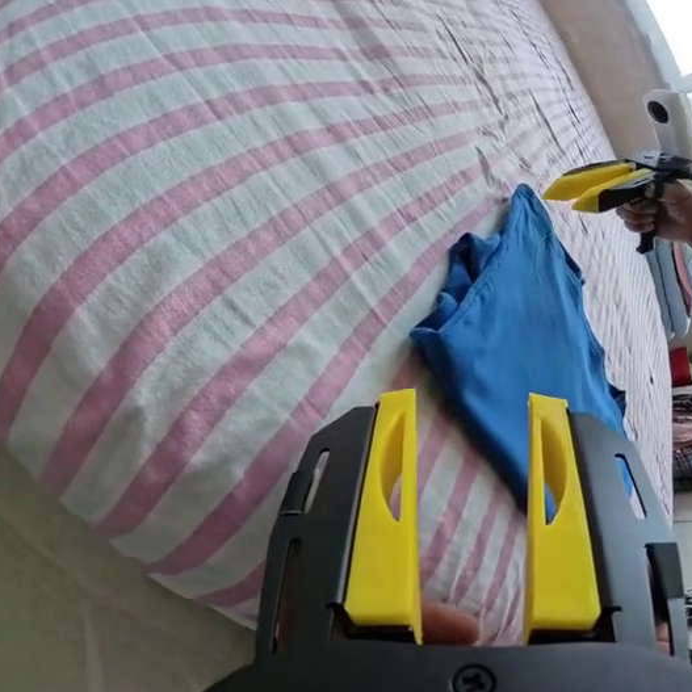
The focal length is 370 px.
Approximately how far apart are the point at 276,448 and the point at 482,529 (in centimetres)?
16.0

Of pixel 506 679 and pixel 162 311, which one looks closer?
pixel 506 679

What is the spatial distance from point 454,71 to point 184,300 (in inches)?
18.19

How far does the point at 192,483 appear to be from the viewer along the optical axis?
0.507ft

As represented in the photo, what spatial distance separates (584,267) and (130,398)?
0.68m

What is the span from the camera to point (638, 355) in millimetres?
808

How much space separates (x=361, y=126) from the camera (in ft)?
0.87

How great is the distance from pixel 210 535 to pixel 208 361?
0.08 m

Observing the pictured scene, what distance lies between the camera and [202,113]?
0.18 metres

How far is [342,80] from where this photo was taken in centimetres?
26.3

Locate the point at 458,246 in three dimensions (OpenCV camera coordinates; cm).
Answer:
(9.0, -8.5, 29.5)

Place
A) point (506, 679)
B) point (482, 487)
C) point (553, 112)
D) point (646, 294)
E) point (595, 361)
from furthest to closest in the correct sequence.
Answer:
point (646, 294), point (553, 112), point (595, 361), point (482, 487), point (506, 679)

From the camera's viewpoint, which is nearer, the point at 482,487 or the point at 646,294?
the point at 482,487

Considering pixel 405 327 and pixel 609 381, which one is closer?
pixel 405 327

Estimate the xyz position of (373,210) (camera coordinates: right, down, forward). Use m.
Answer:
(0.016, -0.094, 0.253)

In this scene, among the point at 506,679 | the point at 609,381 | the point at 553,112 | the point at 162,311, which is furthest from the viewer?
the point at 553,112

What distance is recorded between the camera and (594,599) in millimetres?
46

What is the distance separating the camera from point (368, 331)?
0.22 meters

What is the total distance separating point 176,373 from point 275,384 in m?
0.05

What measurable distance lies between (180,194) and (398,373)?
0.511ft

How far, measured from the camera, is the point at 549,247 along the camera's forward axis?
405 mm

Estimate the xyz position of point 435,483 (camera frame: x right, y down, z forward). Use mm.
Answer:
(53, 85, 213)

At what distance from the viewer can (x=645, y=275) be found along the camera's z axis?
1139mm
